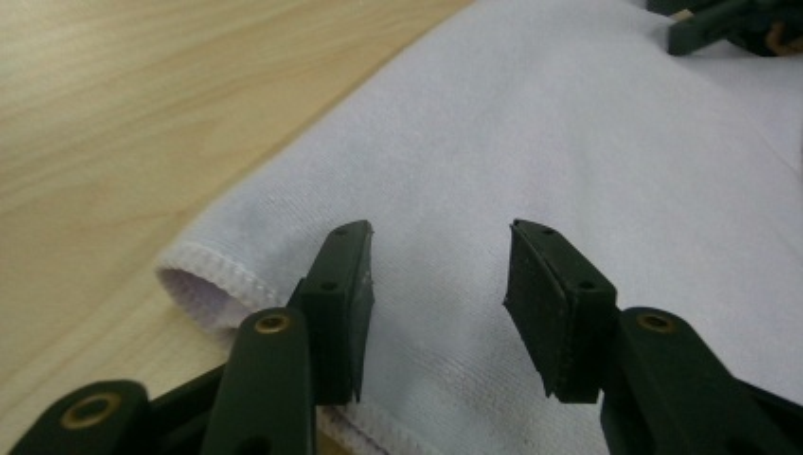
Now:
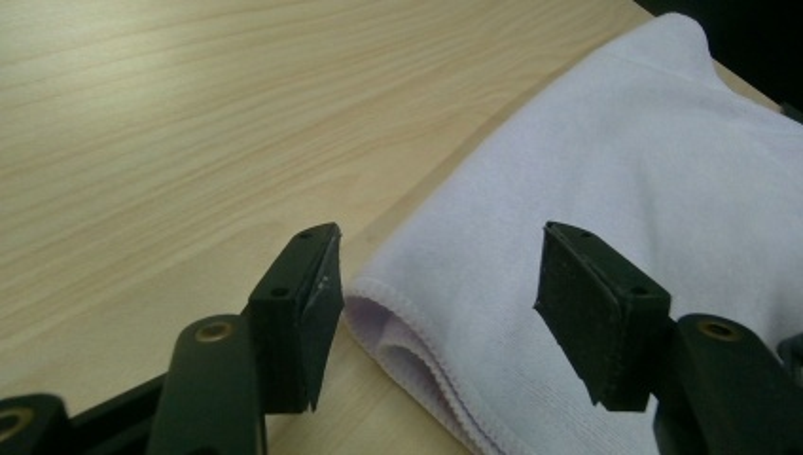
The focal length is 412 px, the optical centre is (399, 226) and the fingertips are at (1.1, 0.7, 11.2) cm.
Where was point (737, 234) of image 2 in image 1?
[678, 165]
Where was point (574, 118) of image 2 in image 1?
[492, 40]
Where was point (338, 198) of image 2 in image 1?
[188, 149]
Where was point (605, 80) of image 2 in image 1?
[532, 1]
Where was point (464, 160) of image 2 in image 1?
[355, 94]
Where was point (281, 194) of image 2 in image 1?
[104, 147]
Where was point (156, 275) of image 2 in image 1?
out of view
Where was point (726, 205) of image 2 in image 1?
[668, 132]
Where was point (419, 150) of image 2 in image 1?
[303, 89]
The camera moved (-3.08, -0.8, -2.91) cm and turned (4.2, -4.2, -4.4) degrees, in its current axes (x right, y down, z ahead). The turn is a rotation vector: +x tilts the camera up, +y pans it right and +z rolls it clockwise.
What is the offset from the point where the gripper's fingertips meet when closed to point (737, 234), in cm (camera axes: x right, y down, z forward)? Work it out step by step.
Match in image 1: (678, 165)
Lens distortion: small
Without the rotation = (678, 165) rotated by (-4.2, 4.2, 4.4) degrees = (725, 217)
Shift in y = 217 − 234 = -17 px
Pixels from centre = 217 − 226 = -9 px
Depth = (focal length × move down − pixels from centre × move ahead) ÷ shift = (412 × (-0.8) − (-9) × (-2.91)) ÷ (-17) = (-329.6 − 26.19) ÷ (-17) = -355.79 ÷ (-17) = 20.9 cm
Right of the camera ≈ 17.4 cm
Down from the camera ≈ 0.4 cm
Offset = (right, down, depth) − fingertips = (17.4, 0.4, 20.9) − (1.1, 0.7, 11.2) = (16.3, -0.3, 9.7) cm
Between the fingers? no
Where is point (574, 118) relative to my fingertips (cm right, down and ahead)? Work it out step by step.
Match in image 1: (492, 40)
Lens distortion: small
Without the rotation = (492, 40) rotated by (-4.2, 4.2, 4.4) degrees = (534, 81)
Shift in x = 534 − 574 = -40 px
Pixels from centre = 534 − 399 = 135 px
Depth = (focal length × move right − pixels from centre × move ahead) ÷ shift = (412 × (-3.08) − 135 × (-2.91)) ÷ (-40) = (-1268.96 − (-392.85)) ÷ (-40) = -876.11 ÷ (-40) = 21.9 cm
Right of the camera = (x − centre x) × depth ÷ focal length = (574 − 399) × 21.9 ÷ 412 = 9.3 cm
Down from the camera = (y − centre y) × depth ÷ focal length = (118 − 226) × 21.9 ÷ 412 = -5.7 cm
Offset = (right, down, depth) − fingertips = (9.3, -5.7, 21.9) − (1.1, 0.7, 11.2) = (8.2, -6.4, 10.7) cm
Between the fingers? no
